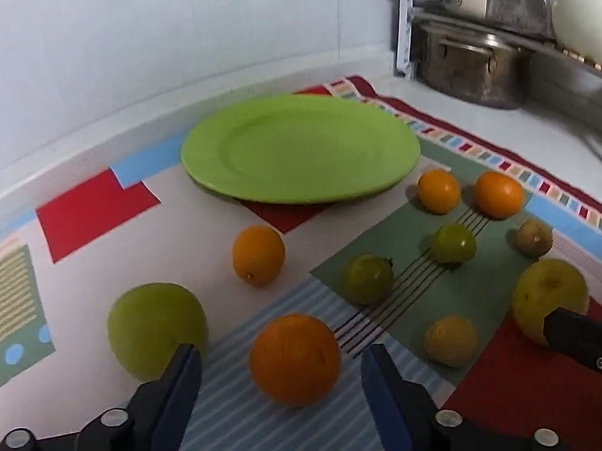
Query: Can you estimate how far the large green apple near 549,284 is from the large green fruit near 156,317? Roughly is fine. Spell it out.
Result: Eight inches.
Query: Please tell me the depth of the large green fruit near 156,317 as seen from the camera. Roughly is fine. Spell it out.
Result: Six inches.
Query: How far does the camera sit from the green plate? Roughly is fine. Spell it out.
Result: Thirteen inches.
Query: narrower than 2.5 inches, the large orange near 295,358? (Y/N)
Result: Y.
